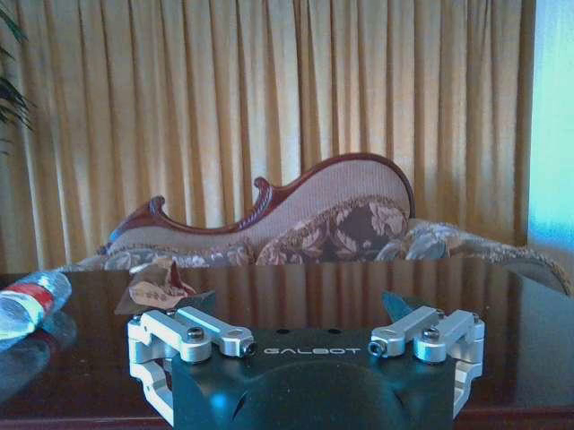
**Question:** How far back from the lens is the bottle @ column 31, row 296? Answer in m.
**Answer:** Around 0.42 meters

**Question:** Is pixel column 345, row 256 set back farther from the camera than pixel column 242, row 15? Yes or no?
**Answer:** No

**Question:** From where the camera stands, is pixel column 258, row 238 or pixel column 254, row 106 closer?
**Answer:** Pixel column 258, row 238

**Question:** From the camera, how far is pixel column 521, row 90? Answer in m.
**Answer:** Around 2.33 meters

**Question:** How far into the scene is pixel column 289, row 71, counting from the camera? Answer in m.
**Answer:** Around 2.30 meters

